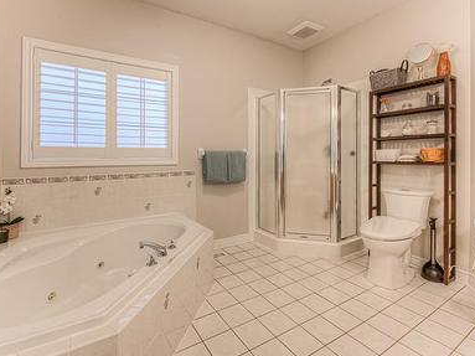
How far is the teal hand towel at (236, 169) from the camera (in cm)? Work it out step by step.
Edges: (236, 150), (237, 183)
Actual size ≈ 38.1 cm
Size in pixels = √((237 − 236)² + (183 − 150)²) = 33 px
Focal length ≈ 250 px
Depth = focal length × actual size / size in pixels = 250 × 38.1 / 33 = 288.6 cm
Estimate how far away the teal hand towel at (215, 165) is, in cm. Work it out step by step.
Edges: (215, 150), (215, 184)
Actual size ≈ 37.6 cm
Size in pixels = 184 − 150 = 34 px
Depth = focal length × actual size / size in pixels = 250 × 37.6 / 34 = 276.5 cm
